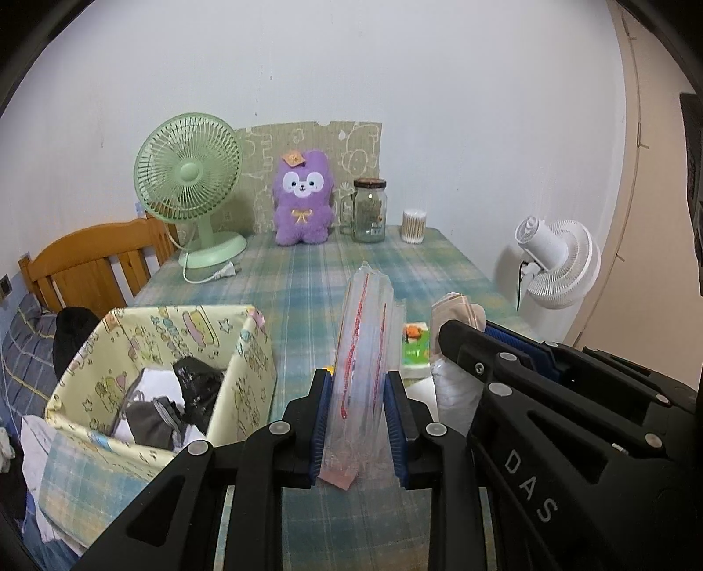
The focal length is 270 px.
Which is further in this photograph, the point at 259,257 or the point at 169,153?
the point at 259,257

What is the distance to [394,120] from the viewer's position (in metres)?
0.541

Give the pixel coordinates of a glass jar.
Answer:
(369, 211)

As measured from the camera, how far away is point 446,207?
0.691 metres

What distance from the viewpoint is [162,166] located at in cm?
33.6

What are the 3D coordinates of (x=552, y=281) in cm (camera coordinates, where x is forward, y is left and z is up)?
(61.2, -55.7, 7.3)

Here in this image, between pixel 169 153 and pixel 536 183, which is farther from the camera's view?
pixel 536 183

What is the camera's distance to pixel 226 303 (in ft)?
1.318

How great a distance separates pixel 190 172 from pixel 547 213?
40.95 inches

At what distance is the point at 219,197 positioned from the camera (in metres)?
0.443

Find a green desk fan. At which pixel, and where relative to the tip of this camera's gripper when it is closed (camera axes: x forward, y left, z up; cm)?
[189,189], offset (25.4, 29.4, 24.5)

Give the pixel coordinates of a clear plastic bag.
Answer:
(363,347)

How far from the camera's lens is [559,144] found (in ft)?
1.914

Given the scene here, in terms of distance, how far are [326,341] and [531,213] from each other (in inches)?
32.40

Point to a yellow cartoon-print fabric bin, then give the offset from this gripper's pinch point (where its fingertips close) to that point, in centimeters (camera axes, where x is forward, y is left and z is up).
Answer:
[176,352], offset (11.4, 19.3, -1.4)

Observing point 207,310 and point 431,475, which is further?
point 207,310

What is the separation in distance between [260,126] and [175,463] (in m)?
0.675

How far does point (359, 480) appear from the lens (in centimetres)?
19.5

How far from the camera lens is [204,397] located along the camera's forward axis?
8.32 inches

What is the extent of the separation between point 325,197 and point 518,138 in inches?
24.06

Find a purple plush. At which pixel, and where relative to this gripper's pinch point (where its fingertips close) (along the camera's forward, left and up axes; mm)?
[303, 198], offset (409, 108, 268)

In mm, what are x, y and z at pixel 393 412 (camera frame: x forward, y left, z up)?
(91, -14, -37)
